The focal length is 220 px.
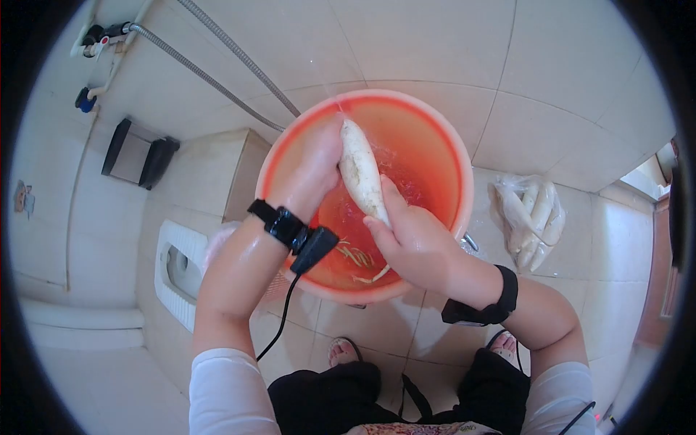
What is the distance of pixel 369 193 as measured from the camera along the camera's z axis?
25.3 centimetres

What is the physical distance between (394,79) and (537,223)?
496 millimetres

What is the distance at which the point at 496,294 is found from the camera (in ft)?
0.592

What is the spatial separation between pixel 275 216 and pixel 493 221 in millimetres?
597

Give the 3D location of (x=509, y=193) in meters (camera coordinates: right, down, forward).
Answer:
(0.416, -0.063, 0.454)

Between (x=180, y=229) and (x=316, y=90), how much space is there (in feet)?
2.356

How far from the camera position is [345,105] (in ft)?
1.197

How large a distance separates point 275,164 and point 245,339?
0.939 feet

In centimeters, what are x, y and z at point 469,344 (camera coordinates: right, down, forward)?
(34.6, 36.1, 48.5)

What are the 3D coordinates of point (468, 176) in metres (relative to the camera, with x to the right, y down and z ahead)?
(0.162, -0.056, 0.262)

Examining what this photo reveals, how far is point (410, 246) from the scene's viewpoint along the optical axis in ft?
0.676

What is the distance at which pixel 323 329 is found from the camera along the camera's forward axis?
2.094 feet

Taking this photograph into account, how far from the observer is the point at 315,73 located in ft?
1.180

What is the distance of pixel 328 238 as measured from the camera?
0.890 feet

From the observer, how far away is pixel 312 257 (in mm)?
273

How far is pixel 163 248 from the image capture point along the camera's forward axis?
73.8 cm

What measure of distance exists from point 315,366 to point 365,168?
688 mm
